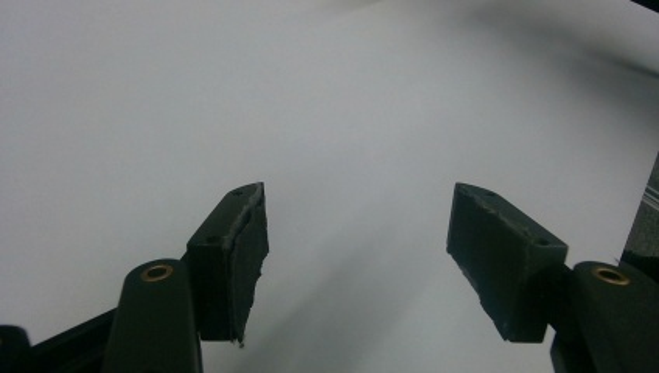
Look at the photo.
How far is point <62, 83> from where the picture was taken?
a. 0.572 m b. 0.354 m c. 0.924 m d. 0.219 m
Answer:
d
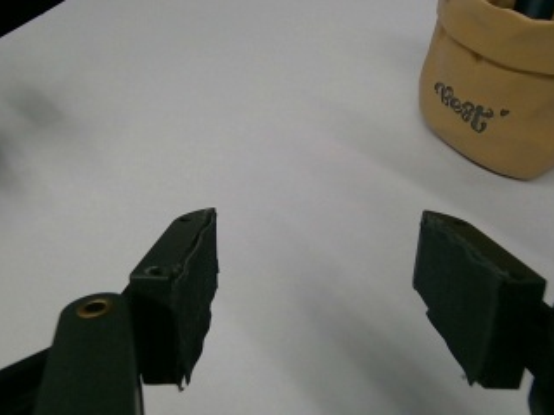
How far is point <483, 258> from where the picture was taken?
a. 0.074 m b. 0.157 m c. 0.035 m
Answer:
a
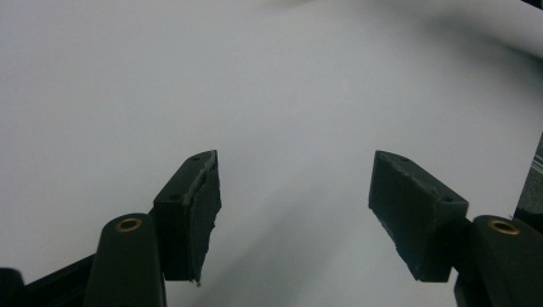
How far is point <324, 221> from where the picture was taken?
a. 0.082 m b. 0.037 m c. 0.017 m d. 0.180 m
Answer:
d
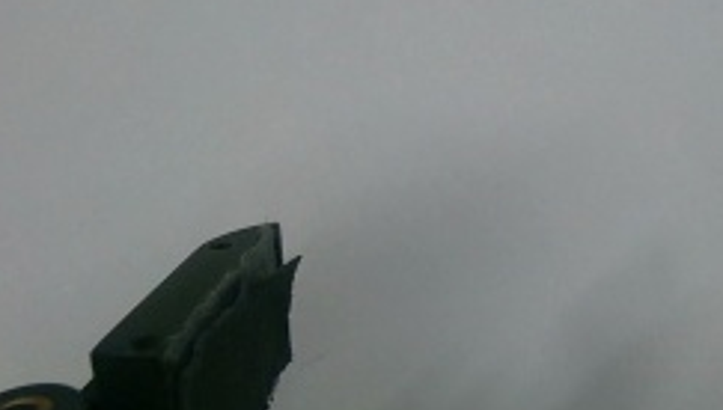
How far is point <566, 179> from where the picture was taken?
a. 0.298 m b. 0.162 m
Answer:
b
